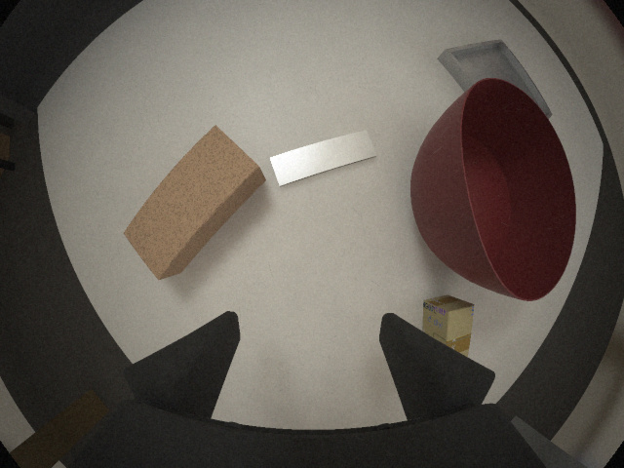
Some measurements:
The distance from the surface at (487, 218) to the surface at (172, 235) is 275 millimeters.
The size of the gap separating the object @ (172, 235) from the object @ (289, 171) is 8 millimeters.
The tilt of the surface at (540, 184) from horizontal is 83°.
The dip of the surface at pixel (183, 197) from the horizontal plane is 0°.
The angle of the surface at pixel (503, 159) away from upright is 19°.
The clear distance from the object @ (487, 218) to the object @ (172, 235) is 109 millimeters.
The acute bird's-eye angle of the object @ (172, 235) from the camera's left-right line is 46°.
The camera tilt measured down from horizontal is 86°.
